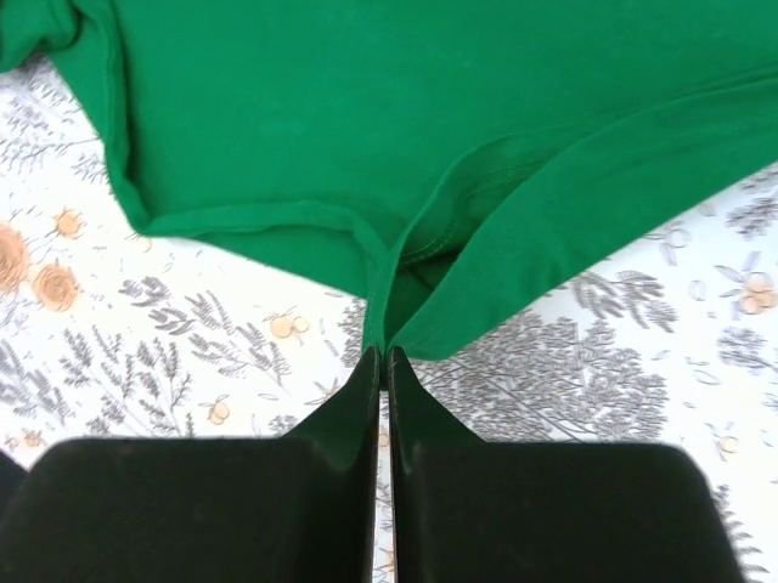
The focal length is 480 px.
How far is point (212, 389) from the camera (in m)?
0.258
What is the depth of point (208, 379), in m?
0.258
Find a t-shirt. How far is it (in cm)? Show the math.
Pixel: (433, 158)
Edge pixels: (110, 179), (737, 179)
Apparent span = 737 − 110 = 627 px
Real span ≈ 27.6 cm
Distance = focal length × real span / apparent span = 480 × 27.6 / 627 = 21.1 cm
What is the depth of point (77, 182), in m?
0.259
